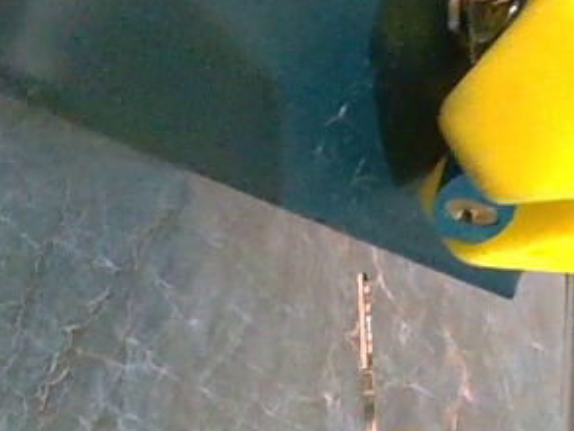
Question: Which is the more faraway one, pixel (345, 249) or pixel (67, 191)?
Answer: pixel (345, 249)

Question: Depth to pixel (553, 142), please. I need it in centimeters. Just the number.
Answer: 9.5

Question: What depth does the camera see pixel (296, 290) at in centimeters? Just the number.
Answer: 27.9

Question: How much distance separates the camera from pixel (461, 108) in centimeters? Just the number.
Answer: 10.2

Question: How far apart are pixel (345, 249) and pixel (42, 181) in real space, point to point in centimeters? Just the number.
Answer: 14.3

